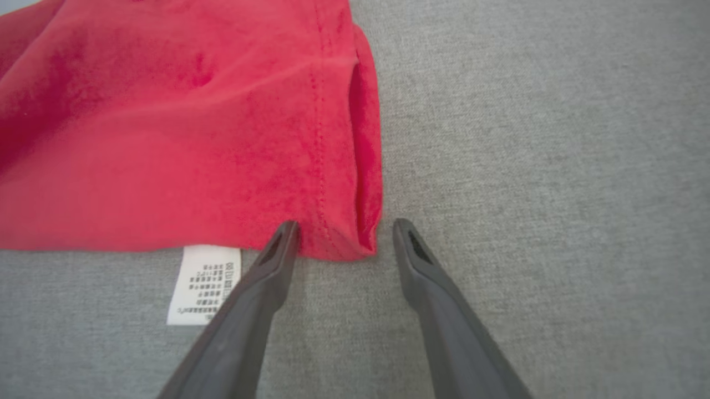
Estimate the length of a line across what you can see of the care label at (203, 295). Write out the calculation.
Actual size ≈ 3.2 cm
Endpoints: (196, 324), (216, 246)
Size in pixels = √((216 − 196)² + (324 − 246)²) = 81 px
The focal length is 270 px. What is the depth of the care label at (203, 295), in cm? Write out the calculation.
Depth = focal length × actual size / size in pixels = 270 × 3.2 / 81 = 10.7 cm
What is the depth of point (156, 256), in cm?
11.7
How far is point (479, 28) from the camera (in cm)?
12.7
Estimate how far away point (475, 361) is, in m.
0.062
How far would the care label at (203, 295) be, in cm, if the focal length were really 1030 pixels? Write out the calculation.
Depth = focal length × actual size / size in pixels = 1030 × 3.2 / 81 = 40.7 cm
